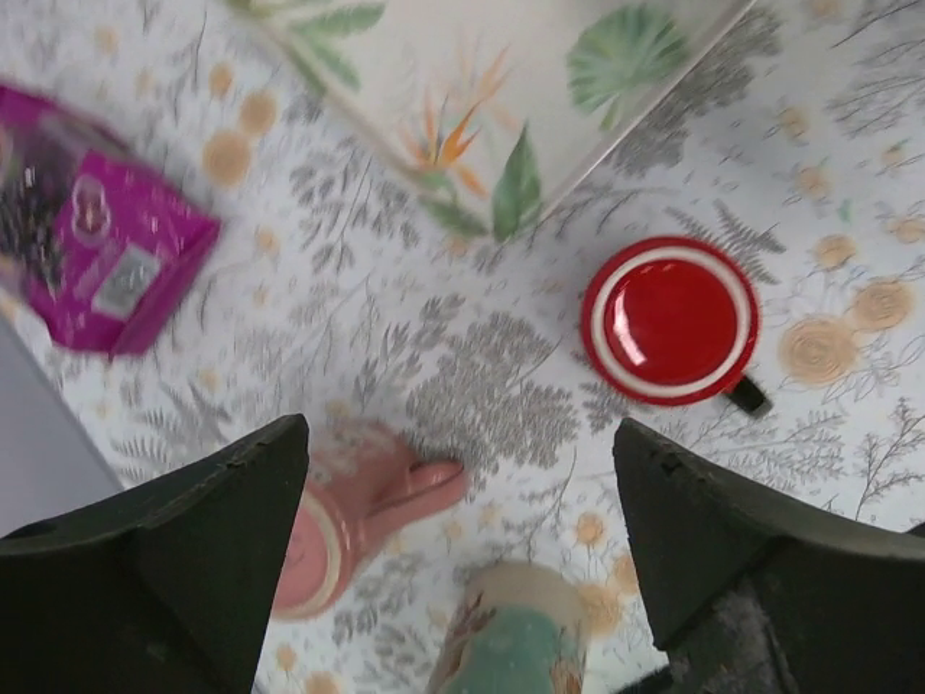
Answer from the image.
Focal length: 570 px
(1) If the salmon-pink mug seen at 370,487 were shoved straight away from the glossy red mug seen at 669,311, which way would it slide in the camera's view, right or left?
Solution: Left
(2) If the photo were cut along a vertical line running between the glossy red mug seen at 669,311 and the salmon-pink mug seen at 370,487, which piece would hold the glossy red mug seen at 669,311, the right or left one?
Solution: Right
